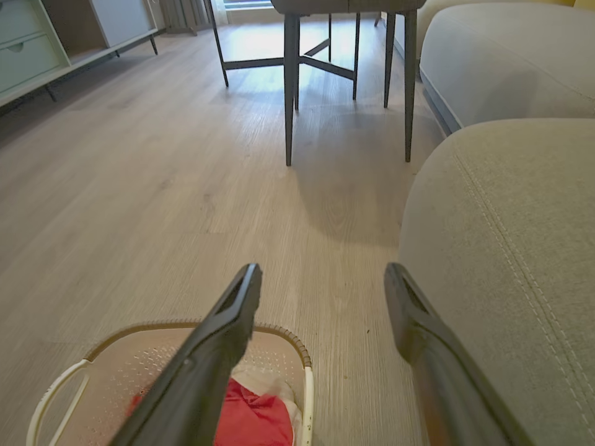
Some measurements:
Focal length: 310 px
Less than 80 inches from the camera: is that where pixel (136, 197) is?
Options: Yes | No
Yes
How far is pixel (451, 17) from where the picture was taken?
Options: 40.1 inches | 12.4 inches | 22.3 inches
40.1 inches
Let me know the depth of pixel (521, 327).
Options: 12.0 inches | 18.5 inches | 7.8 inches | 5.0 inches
7.8 inches
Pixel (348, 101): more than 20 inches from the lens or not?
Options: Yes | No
Yes
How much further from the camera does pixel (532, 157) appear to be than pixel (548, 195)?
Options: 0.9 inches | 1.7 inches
1.7 inches
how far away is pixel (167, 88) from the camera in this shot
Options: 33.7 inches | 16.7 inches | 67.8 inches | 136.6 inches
67.8 inches
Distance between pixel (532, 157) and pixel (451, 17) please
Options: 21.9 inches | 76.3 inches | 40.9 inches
40.9 inches
